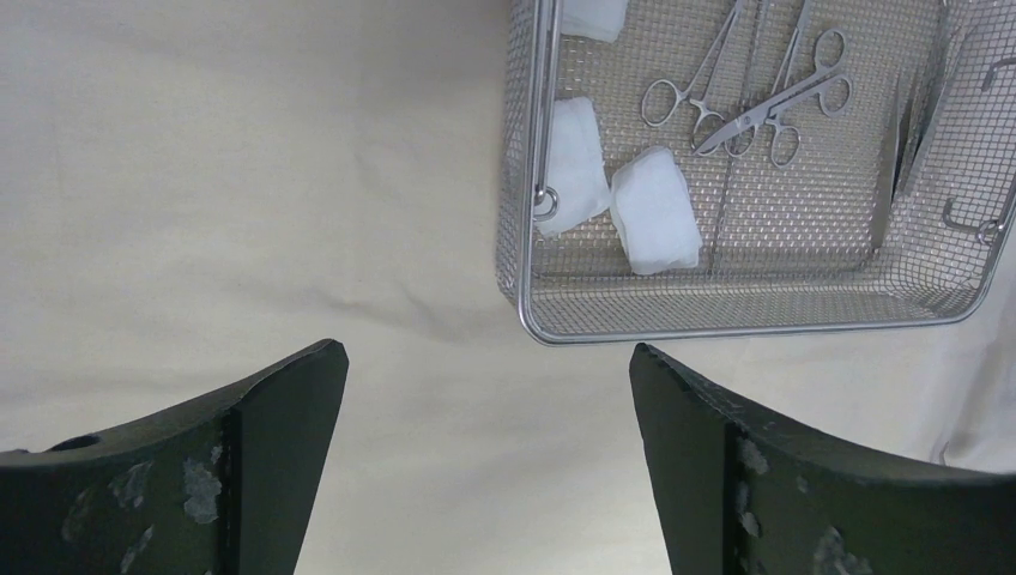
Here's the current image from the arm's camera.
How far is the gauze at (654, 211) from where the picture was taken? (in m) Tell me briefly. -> Measured from the camera, the gauze at (654, 211) is 0.324 m away.
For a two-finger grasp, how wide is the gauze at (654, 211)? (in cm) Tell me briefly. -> To fit around the gauze at (654, 211), the fingers should spread 5.2 cm.
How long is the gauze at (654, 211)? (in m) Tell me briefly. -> The actual length of the gauze at (654, 211) is close to 0.075 m.
